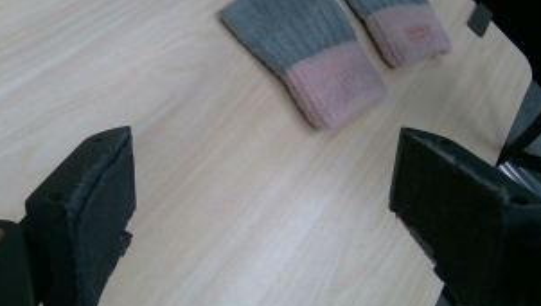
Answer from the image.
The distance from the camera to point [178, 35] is 25.9 cm.
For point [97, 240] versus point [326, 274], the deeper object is point [326, 274].
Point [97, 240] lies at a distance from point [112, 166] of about 1.6 cm.
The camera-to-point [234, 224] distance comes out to 24.0 cm.
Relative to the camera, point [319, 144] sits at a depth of 28.5 cm.
